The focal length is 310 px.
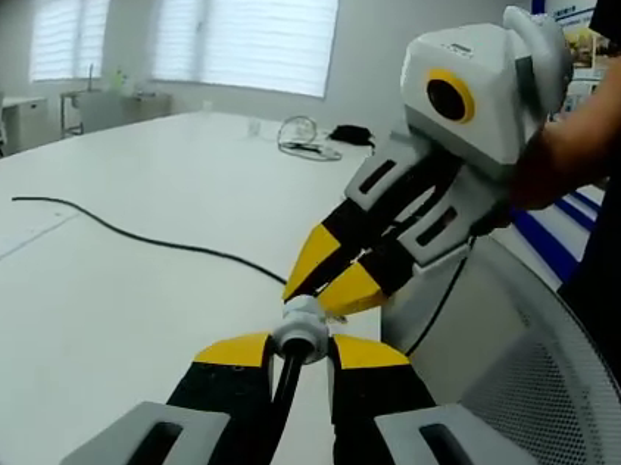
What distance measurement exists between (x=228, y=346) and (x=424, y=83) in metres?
0.14

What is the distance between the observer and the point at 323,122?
2360 millimetres

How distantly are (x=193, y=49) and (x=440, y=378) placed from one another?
294.9 cm

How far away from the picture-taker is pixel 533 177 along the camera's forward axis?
15.5cm

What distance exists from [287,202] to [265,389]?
67.0cm

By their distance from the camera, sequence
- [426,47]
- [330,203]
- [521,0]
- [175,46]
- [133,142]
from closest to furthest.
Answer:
[426,47] → [330,203] → [133,142] → [521,0] → [175,46]

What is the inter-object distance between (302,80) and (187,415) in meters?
2.53

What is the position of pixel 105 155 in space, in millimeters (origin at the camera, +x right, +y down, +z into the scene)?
(-678, -238, 845)

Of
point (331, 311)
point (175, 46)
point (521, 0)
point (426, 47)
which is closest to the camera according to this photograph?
point (426, 47)

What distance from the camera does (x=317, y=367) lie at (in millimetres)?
324

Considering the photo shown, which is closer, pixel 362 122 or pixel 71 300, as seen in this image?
pixel 71 300

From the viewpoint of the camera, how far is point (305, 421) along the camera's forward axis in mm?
257

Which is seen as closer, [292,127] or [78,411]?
[78,411]

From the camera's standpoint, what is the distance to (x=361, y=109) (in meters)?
2.25

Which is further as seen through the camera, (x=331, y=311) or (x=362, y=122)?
(x=362, y=122)

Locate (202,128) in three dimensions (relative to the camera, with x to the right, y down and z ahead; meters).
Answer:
(-0.541, -0.510, 1.428)

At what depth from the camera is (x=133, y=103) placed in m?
2.33

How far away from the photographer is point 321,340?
0.11 m

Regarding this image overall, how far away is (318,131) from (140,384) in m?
1.72

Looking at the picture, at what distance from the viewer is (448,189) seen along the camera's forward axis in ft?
0.58

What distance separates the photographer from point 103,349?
0.884 feet

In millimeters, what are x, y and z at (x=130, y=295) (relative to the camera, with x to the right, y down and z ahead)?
(-235, 89, 357)

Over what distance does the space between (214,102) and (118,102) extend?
1.09m
